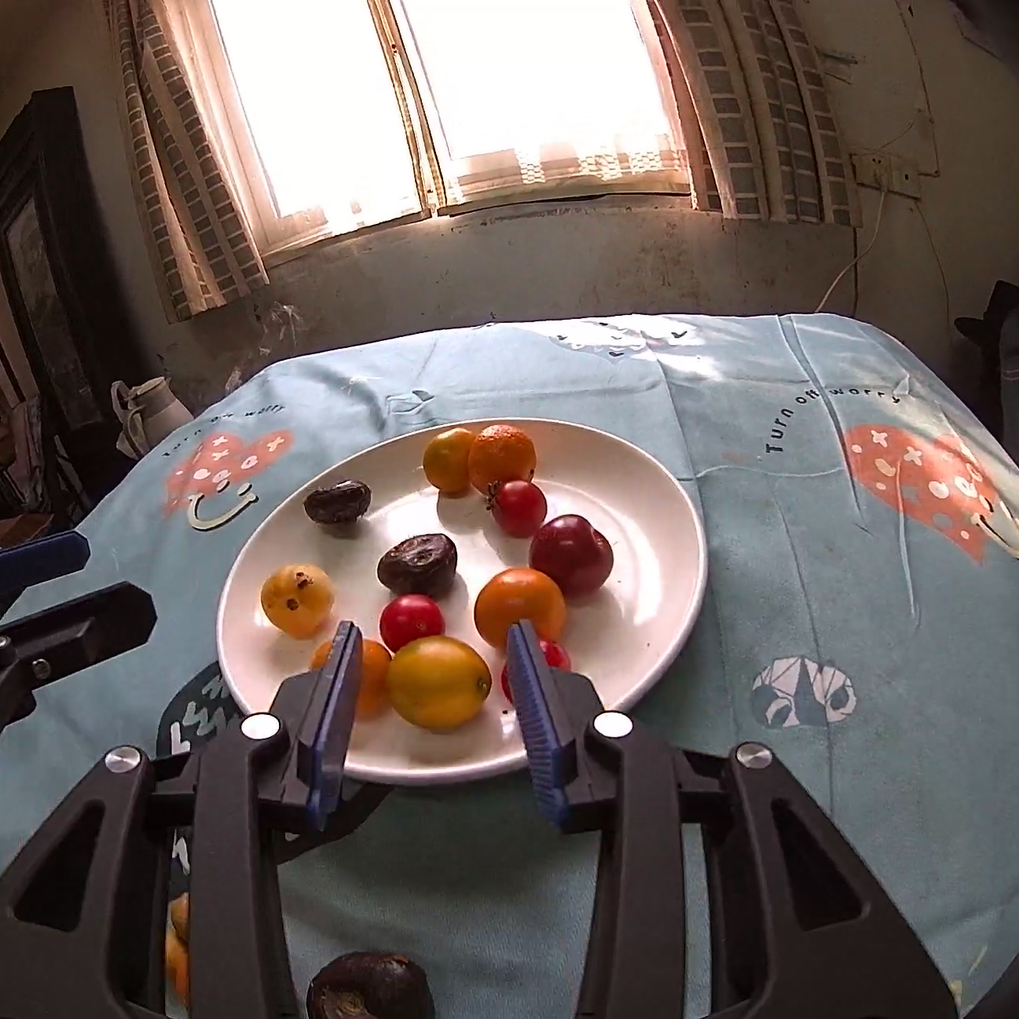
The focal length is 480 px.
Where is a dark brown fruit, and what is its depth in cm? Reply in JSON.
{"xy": [421, 565], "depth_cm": 23.9}
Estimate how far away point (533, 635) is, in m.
0.11
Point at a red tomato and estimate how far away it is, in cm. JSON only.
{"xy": [408, 618], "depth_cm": 20.8}
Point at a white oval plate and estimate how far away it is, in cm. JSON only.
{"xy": [622, 636], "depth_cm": 19.6}
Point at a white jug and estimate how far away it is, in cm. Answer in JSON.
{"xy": [146, 409], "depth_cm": 92.4}
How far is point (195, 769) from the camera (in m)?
0.07
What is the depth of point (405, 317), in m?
1.09
